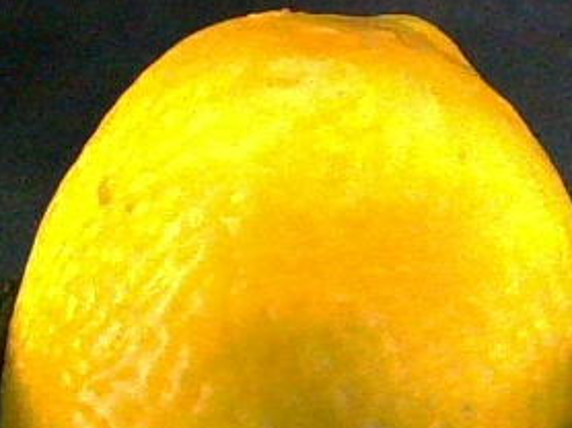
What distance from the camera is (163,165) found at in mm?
76

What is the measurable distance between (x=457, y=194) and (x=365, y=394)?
0.066 ft

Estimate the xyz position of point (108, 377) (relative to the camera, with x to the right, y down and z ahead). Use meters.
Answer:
(-0.016, 0.014, 0.073)

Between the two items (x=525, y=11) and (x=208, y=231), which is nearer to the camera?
(x=208, y=231)

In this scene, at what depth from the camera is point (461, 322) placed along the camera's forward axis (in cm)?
7.5

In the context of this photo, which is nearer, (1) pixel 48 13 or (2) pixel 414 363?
(2) pixel 414 363

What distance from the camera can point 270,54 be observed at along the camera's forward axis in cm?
7.9

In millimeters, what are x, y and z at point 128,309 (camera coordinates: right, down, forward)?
(-14, 8, 73)

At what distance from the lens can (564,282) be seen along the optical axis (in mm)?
83

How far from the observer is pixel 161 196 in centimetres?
7.5

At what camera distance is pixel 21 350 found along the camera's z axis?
0.08 m

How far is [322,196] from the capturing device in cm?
7.4

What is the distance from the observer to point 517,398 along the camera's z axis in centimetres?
7.7

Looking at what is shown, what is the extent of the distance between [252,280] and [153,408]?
14 millimetres

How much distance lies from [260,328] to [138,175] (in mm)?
18

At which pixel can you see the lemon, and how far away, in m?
(299, 317), 0.072 m

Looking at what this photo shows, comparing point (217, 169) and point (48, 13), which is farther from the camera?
point (48, 13)
